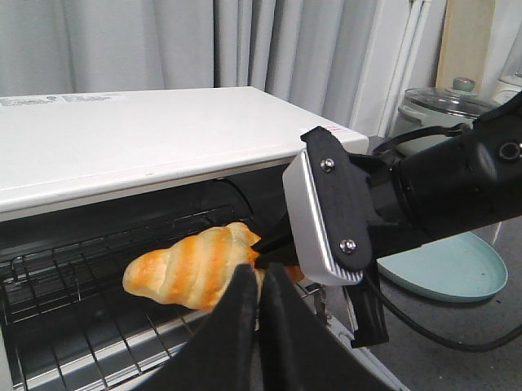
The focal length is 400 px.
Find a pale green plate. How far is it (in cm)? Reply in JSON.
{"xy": [455, 269], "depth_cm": 54.7}
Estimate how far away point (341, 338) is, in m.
0.387
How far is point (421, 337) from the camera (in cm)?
43.7
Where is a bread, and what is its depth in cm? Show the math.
Position in the image: (189, 274)
Endpoints: (142, 296), (254, 251)
Apparent size = sqrt((254 - 142)**2 + (296 - 251)**2) = 121 px
Actual size ~ 10.2 cm
Depth = focal length * actual size / apparent size = 400 * 10.2 / 121 = 33.7 cm
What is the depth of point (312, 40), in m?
0.822
